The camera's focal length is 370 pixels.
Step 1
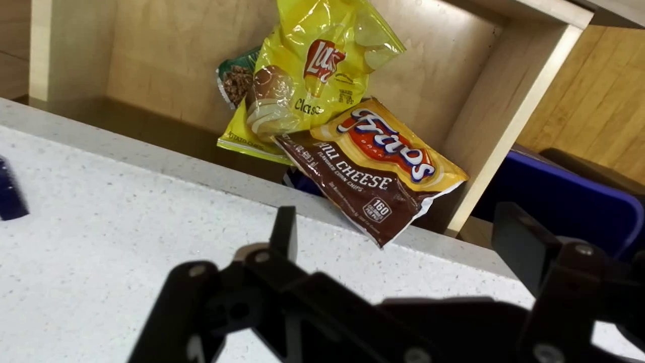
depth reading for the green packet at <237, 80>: 34.5 centimetres.
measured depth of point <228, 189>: 24.9 centimetres.
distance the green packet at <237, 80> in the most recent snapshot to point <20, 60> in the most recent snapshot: 22.3 centimetres.
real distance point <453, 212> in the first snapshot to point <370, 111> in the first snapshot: 12.0 centimetres.
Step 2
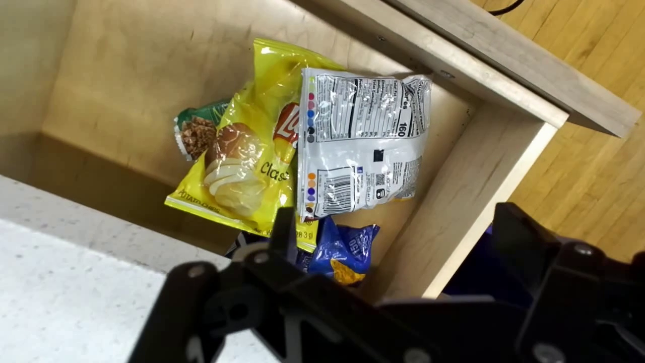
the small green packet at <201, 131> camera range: 31.4 centimetres.
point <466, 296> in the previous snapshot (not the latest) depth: 28.8 centimetres.
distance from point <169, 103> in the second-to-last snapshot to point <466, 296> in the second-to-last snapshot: 33.0 centimetres.
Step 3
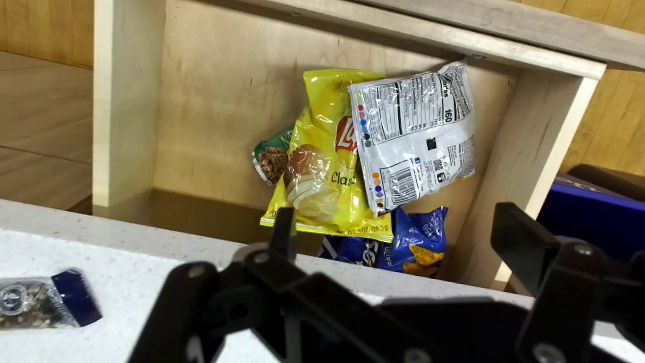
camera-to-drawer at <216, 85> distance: 36.8 centimetres.
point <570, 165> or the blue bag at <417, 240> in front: The blue bag at <417, 240>.
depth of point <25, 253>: 24.9 centimetres.
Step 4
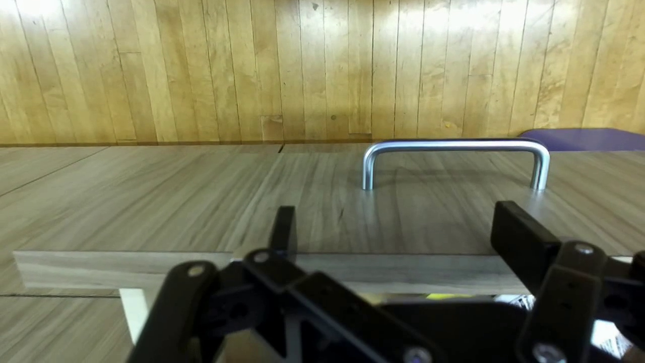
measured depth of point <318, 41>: 82.8 centimetres.
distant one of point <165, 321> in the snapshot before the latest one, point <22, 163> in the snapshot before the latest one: Point <22, 163> in the snapshot before the latest one.
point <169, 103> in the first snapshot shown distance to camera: 37.7 centimetres.
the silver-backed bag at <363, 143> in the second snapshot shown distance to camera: 30.6 centimetres.
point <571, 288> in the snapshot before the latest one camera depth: 9.3 centimetres.
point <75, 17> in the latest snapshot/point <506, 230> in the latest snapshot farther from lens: Point <75, 17> in the latest snapshot.
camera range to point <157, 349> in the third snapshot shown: 8.1 centimetres.
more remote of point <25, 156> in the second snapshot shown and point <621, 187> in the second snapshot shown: Point <621, 187> in the second snapshot shown.
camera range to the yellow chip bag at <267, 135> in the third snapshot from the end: 29.2 centimetres.
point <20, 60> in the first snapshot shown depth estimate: 36.8 centimetres.
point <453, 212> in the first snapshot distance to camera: 32.9 centimetres.
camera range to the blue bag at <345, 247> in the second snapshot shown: 34.1 centimetres.
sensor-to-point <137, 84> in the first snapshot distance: 36.8 centimetres.
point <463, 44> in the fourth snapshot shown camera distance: 83.2 centimetres.
